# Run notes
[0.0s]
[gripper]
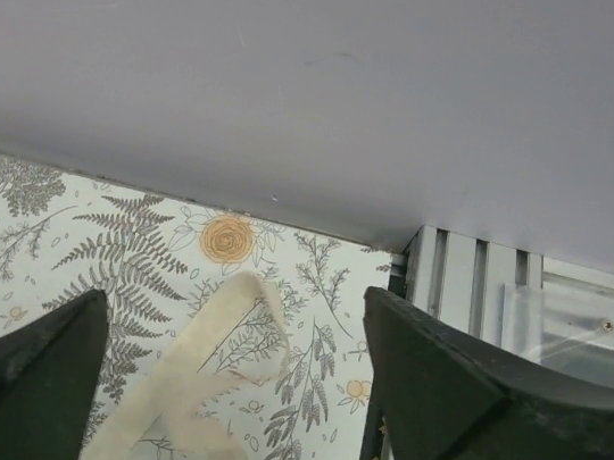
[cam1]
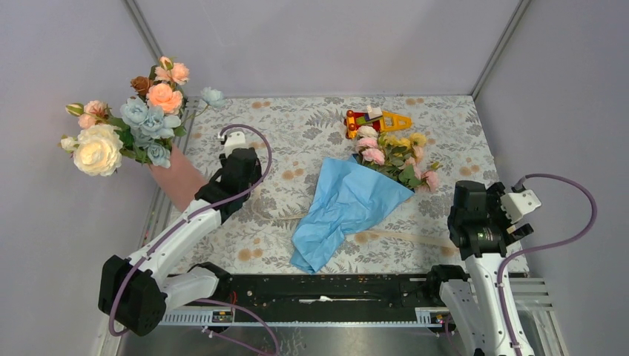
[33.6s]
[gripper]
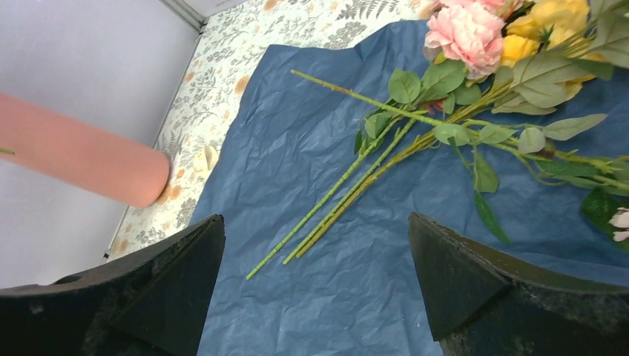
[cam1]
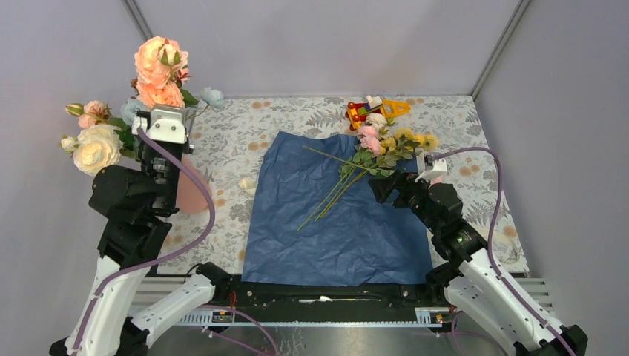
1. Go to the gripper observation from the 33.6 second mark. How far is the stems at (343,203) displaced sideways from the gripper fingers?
right by 3.1 cm
